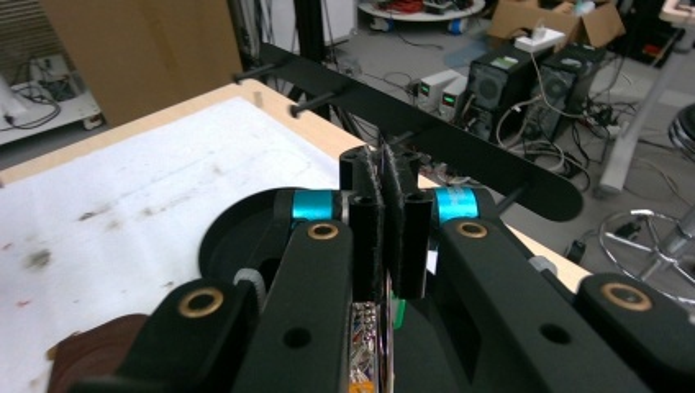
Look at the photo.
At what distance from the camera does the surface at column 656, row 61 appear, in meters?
The surface at column 656, row 61 sits about 2.103 meters away.

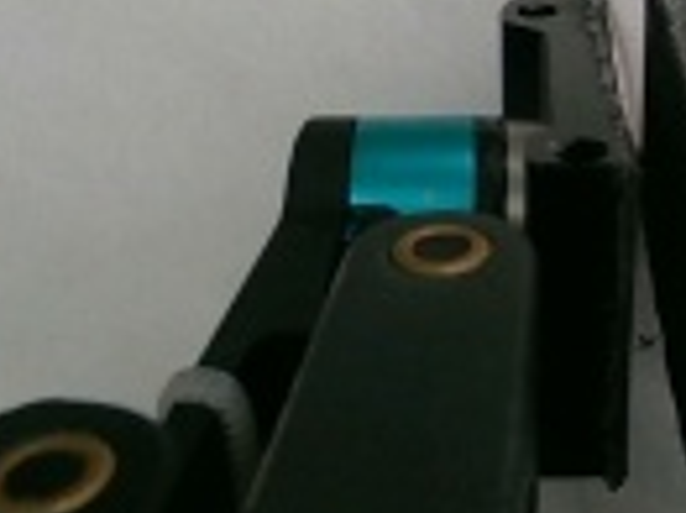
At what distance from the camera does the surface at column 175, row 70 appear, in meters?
The surface at column 175, row 70 sits about 0.120 meters away.

